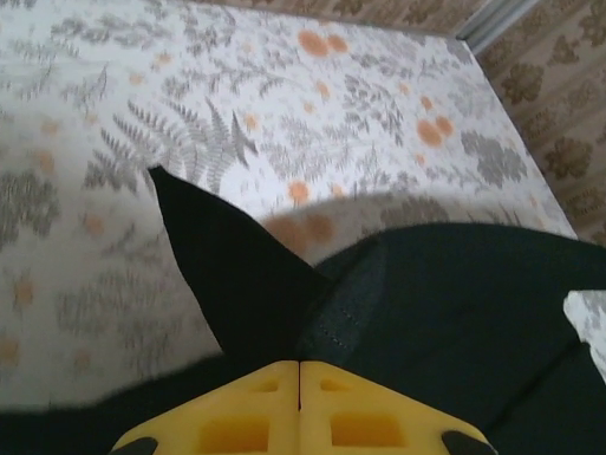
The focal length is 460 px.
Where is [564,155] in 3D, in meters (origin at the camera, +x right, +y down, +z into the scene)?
(0.400, -0.111, 0.709)

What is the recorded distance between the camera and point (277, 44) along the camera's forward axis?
0.499 m

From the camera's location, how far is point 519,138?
0.695 m

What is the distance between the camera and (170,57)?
1.363 ft

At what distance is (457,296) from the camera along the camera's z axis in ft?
1.443

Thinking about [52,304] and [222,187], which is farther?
[222,187]

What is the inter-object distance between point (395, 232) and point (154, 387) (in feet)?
0.817

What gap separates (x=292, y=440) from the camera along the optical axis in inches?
2.49

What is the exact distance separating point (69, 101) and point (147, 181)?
0.086 metres

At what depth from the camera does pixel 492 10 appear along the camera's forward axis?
2.386ft

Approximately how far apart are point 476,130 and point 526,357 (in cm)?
31.3

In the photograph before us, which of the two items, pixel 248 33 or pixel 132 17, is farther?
pixel 248 33

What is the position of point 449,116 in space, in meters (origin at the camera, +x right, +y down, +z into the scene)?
(0.197, -0.150, 0.620)

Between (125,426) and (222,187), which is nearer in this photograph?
(125,426)

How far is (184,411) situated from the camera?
0.071 meters

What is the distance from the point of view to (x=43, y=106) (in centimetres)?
33.3

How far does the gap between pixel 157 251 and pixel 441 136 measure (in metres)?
0.404

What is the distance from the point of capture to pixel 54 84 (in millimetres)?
345

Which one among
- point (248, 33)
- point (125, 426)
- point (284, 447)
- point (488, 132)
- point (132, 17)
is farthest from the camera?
point (488, 132)

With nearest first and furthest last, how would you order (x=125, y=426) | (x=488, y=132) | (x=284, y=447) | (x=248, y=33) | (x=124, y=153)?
(x=284, y=447)
(x=125, y=426)
(x=124, y=153)
(x=248, y=33)
(x=488, y=132)

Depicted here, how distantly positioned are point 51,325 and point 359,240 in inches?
10.57

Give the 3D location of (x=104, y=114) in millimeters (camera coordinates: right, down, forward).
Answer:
(-157, -90, 356)

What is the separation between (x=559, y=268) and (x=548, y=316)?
10.0 centimetres
